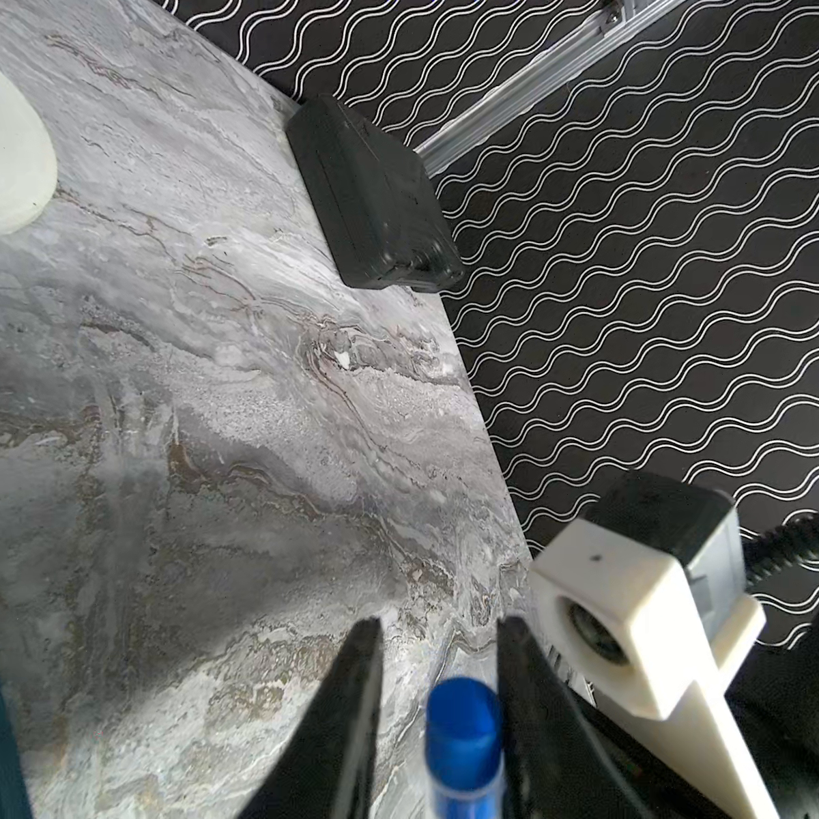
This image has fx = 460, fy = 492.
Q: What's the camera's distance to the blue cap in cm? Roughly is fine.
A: 8 cm
